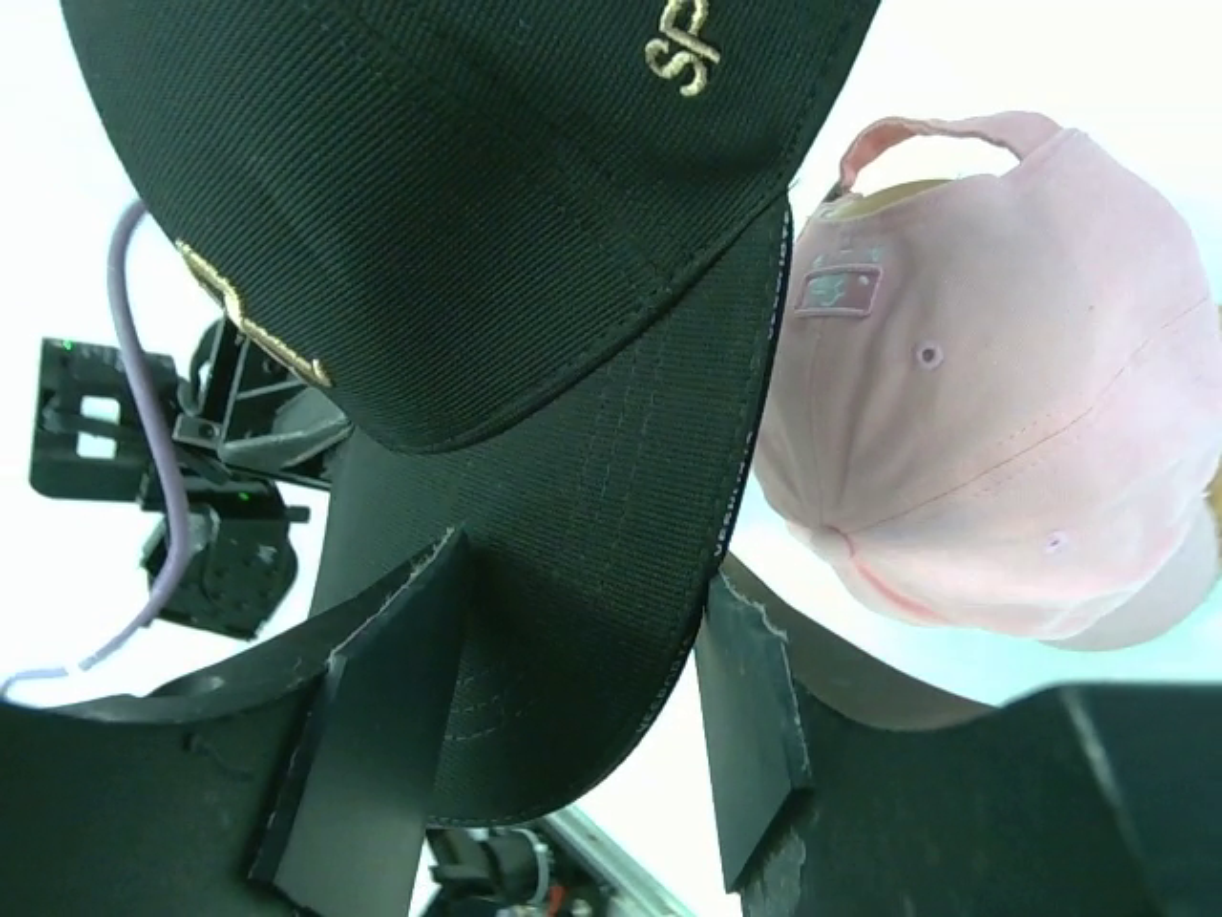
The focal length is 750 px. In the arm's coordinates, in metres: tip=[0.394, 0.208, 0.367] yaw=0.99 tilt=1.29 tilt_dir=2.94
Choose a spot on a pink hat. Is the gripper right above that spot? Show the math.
Pink hat: pixel (990, 434)
Going straight down, the gripper lands at: (579, 553)
Gap right in the picture: about 0.026 m
Gap up in the picture: about 0.040 m
Picture right, in the arm's axes = (cos(yaw), sin(yaw)) = (cos(0.99), sin(0.99)) = (0.549, 0.836)
Picture up, in the arm's axes = (-sin(yaw), cos(yaw)) = (-0.836, 0.549)
Move = gap right * picture right + gap up * picture up = 0.026 * (0.549, 0.836) + 0.040 * (-0.836, 0.549) = (-0.019, 0.044) m
Target = tip + move = (0.394, 0.208) + (-0.019, 0.044) = (0.375, 0.252) m
Distance to move = sqrt((-0.019)^2 + 0.044^2) = 0.048 m
Lined up (within 0.02 m)? 0.048 >= 0.02, so no
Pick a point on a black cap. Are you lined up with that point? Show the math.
Black cap: pixel (499, 218)
Going straight down, the gripper lands at: (579, 553)
Gap right in the picture: about 0.028 m (as if seen from straight overhead; perspective puts the point's pixel left of the landing spot)
Gap up in the picture: about 0.047 m
Picture right, in the arm's axes = (cos(yaw), sin(yaw)) = (cos(0.99), sin(0.99)) = (0.549, 0.836)
Picture up, in the arm's axes = (-sin(yaw), cos(yaw)) = (-0.836, 0.549)
Move = gap right * picture right + gap up * picture up = 0.028 * (0.549, 0.836) + 0.047 * (-0.836, 0.549) = (-0.024, 0.049) m
Target = tip + move = (0.394, 0.208) + (-0.024, 0.049) = (0.370, 0.257) m
Distance to move = sqrt((-0.024)^2 + 0.049^2) = 0.055 m
Lined up (within 0.02 m)? 0.055 >= 0.02, so no
